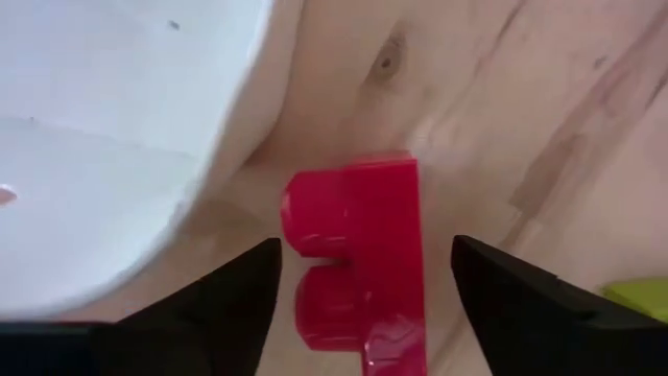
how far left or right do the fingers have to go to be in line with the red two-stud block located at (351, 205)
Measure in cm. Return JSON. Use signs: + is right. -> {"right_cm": -0.6}
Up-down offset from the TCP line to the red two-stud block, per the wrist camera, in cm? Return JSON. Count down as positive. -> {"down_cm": -2.2}
